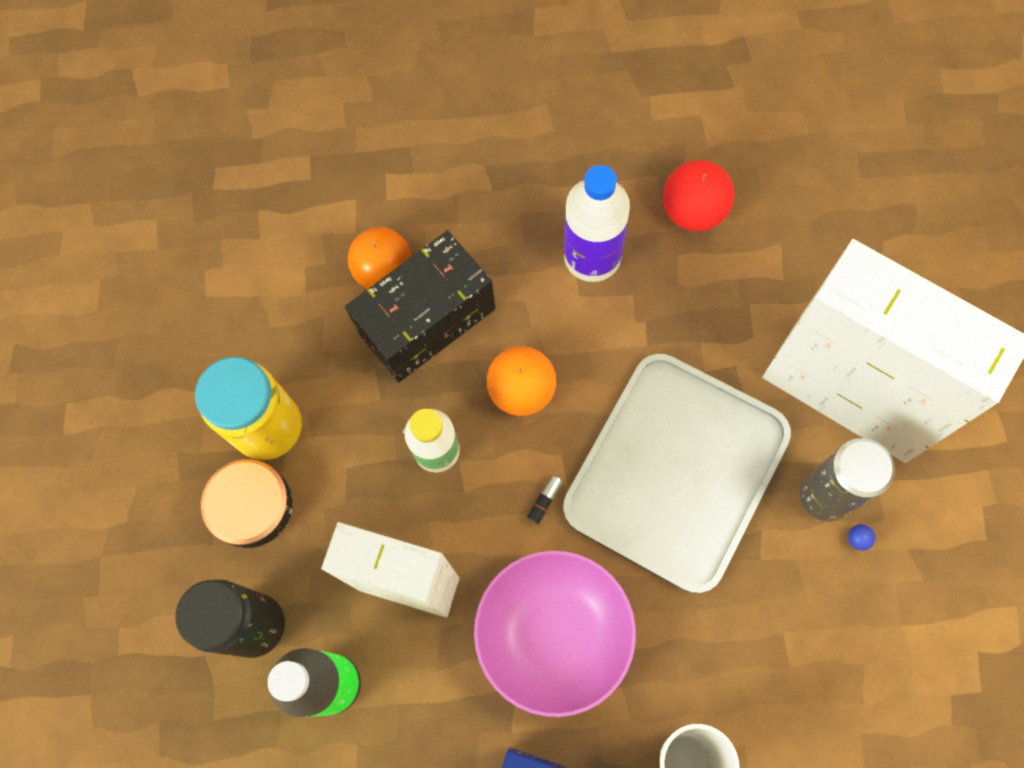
How far does the can at 847,479 lie from the point of view of this shot?
Answer: around 87.7 cm
What's the range from the camera to the bottle at 314,683?
Answer: around 82.3 cm
Tell me the distance from the camera to the bowl at 554,633.
Answer: around 97.2 cm
How far does the surface at 169,452 lie from the point of view of this shot?
Answer: around 104.3 cm
